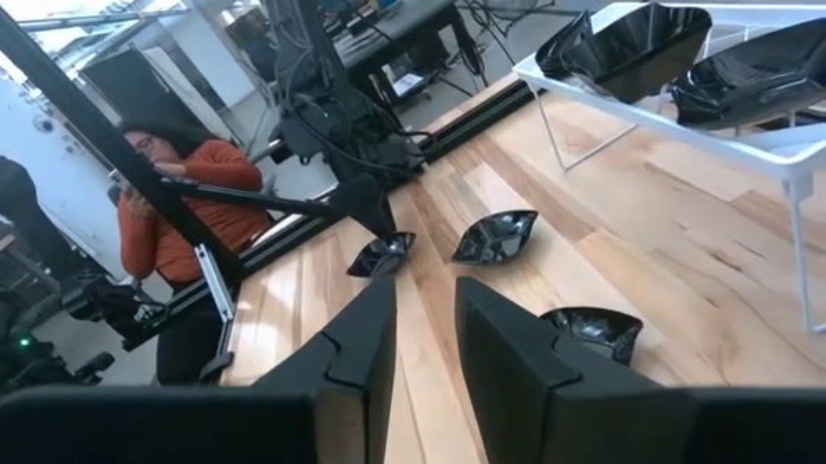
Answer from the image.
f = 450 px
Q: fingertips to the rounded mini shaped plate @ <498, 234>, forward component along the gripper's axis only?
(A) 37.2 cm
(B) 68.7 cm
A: A
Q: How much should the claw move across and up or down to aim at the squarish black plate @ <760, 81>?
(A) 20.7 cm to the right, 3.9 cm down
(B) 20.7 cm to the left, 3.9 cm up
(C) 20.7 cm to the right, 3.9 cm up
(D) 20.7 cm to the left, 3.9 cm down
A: C
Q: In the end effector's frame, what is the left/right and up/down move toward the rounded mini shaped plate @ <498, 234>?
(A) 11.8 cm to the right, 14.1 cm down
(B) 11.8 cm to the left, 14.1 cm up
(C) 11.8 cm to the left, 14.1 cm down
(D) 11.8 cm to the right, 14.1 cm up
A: A
